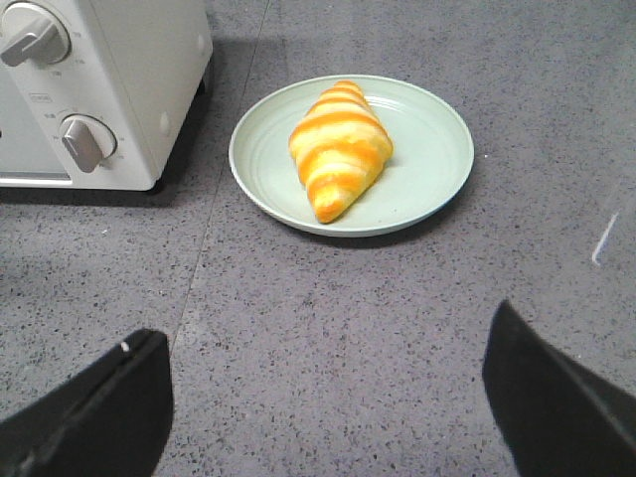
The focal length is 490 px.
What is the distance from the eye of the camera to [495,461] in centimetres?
26.2

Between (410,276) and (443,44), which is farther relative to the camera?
(443,44)

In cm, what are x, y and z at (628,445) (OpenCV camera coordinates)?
(4.2, 2.9, 6.6)

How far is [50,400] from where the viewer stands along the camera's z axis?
8.3 cm

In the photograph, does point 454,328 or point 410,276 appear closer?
point 454,328

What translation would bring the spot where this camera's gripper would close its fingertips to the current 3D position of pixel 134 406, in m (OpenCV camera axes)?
(-0.038, 0.004, -0.019)

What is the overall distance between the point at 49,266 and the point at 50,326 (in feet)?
0.17

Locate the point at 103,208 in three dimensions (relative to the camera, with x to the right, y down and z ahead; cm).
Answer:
(-17.2, -1.5, 40.0)

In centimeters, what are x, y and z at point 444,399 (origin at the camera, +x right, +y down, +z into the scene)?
(7.5, 10.0, 28.4)

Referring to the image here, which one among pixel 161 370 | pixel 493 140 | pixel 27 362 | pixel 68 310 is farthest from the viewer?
pixel 493 140

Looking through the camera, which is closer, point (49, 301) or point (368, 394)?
point (368, 394)

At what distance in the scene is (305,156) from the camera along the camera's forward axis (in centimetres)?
38.0

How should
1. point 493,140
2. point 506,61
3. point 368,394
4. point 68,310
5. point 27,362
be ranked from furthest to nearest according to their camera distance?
point 506,61 > point 493,140 > point 68,310 > point 27,362 > point 368,394

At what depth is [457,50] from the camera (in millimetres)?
542

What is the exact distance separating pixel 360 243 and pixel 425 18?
0.36 m

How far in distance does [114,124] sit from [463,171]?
9.87 inches

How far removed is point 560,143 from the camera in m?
0.43

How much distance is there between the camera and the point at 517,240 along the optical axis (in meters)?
0.36

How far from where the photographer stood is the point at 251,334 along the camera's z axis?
0.32 meters

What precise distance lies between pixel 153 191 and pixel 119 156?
66 millimetres

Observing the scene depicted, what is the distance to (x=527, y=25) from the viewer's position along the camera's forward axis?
1.871 feet

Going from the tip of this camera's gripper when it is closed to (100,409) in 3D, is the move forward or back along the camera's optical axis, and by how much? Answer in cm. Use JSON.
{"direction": "back", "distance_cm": 3.2}

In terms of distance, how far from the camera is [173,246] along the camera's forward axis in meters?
0.37

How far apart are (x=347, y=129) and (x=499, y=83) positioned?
0.21 meters

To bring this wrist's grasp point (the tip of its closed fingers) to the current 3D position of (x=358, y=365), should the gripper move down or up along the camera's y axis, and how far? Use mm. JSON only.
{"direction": "down", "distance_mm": 53}

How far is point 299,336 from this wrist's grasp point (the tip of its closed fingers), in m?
0.20

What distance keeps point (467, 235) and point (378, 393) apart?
142 millimetres
